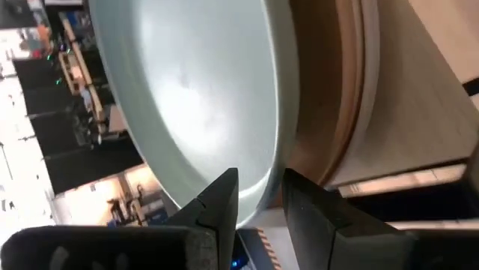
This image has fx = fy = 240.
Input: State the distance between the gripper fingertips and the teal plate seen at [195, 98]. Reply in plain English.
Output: That's about 94 millimetres.
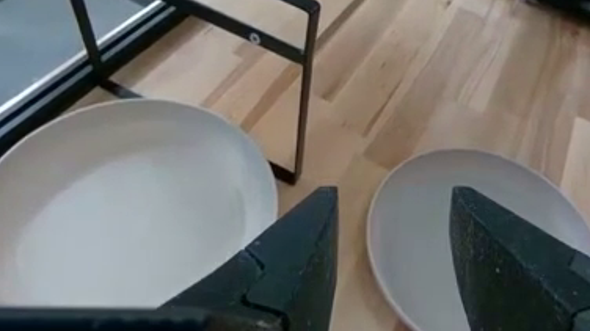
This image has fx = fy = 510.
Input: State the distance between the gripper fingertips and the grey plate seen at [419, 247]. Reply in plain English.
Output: That's about 299 millimetres.
